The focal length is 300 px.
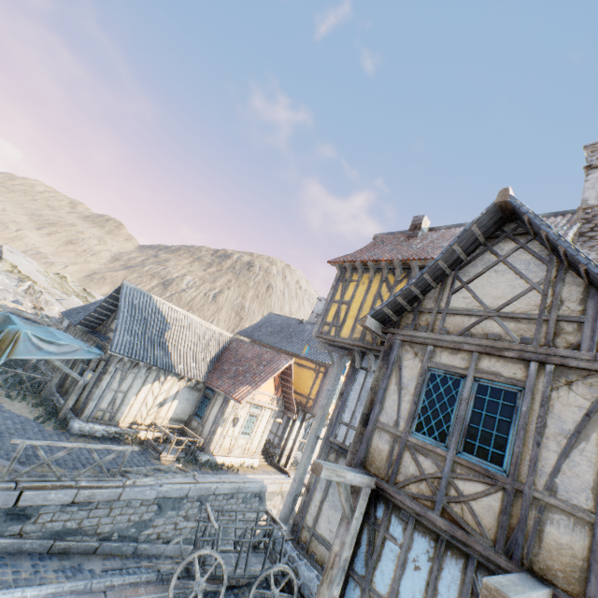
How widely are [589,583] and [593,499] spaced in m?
0.88

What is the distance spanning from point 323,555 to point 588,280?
8.70 m

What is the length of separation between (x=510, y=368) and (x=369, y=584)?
4383mm

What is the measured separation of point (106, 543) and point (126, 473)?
1.94m

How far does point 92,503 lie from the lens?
912 centimetres

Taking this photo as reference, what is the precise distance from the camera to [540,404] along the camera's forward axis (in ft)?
14.5

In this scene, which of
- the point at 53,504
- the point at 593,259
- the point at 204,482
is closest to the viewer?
the point at 593,259

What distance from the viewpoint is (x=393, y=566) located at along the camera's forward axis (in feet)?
16.4

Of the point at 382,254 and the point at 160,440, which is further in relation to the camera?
the point at 160,440

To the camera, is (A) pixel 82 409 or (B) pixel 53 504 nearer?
(B) pixel 53 504

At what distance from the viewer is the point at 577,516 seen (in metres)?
3.69

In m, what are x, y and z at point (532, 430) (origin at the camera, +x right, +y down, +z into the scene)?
(3.43, 1.93, 4.39)

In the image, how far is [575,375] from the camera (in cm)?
434

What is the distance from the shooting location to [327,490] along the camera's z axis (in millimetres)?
8672

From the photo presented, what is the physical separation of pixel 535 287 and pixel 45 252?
102m

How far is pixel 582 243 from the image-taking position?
310 inches

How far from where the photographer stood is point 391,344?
22.4 ft

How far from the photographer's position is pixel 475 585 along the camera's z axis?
419 cm

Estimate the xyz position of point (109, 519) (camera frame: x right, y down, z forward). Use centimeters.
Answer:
(-606, 705, 958)

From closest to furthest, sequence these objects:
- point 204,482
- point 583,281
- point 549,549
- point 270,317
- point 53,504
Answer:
point 549,549 → point 583,281 → point 53,504 → point 204,482 → point 270,317

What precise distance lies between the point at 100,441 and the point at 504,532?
1391cm

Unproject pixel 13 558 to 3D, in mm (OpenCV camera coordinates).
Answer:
(-7238, 6575, 7582)

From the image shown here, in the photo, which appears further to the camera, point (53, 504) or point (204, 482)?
point (204, 482)
